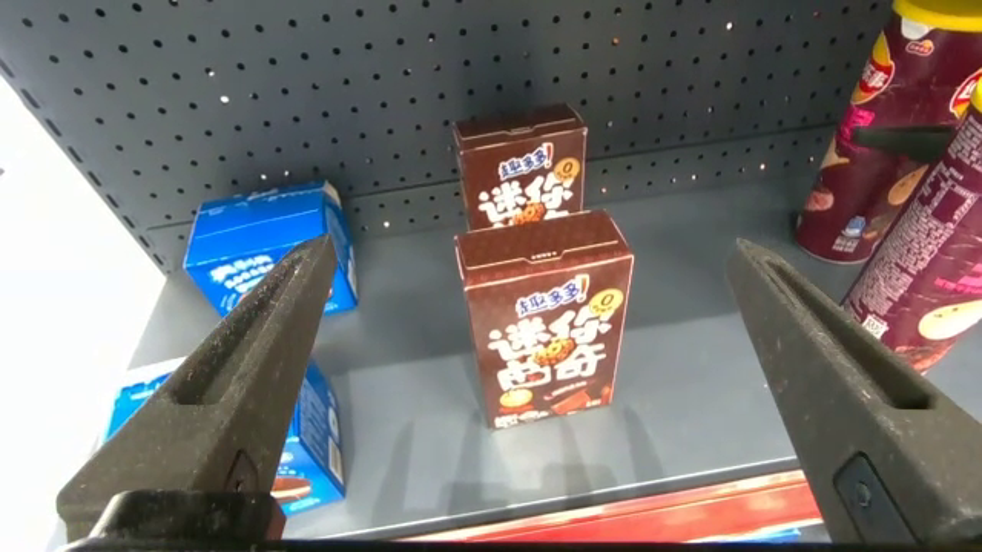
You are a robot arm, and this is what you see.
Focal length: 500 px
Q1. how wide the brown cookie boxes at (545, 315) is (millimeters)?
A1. Around 96mm

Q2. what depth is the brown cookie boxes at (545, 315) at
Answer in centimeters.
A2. Around 30.0cm

